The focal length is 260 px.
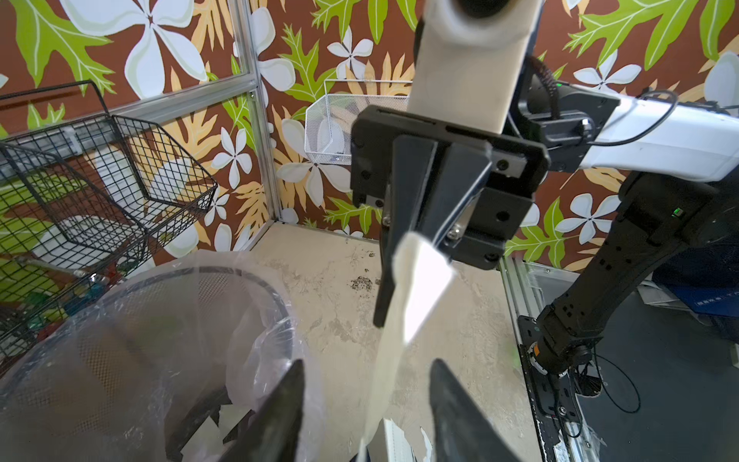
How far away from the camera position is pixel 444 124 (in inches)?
5.12

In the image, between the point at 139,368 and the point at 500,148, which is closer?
the point at 500,148

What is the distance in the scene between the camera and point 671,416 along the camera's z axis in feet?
1.55

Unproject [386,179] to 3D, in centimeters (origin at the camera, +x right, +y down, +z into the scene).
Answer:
(1.1, -2.7, 15.3)

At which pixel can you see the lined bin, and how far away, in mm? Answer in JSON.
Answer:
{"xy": [248, 280], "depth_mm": 313}

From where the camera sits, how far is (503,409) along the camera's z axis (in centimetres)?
47.5

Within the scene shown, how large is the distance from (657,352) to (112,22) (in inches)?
44.91

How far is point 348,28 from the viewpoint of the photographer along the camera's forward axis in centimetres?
55.0

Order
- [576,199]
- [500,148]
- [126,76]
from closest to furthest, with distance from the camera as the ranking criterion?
[500,148] → [126,76] → [576,199]

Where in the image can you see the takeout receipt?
(419, 291)

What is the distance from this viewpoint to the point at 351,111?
64.8cm

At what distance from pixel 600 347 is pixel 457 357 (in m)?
0.33

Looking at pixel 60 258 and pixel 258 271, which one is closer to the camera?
pixel 258 271

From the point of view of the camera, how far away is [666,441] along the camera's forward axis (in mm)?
446

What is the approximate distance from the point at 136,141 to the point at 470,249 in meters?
0.52

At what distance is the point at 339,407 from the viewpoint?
1.509ft

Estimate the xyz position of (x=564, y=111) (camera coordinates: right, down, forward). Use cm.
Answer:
(14.3, -7.9, 18.8)

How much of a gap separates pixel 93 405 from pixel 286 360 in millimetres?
228

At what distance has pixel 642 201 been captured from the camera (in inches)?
12.90
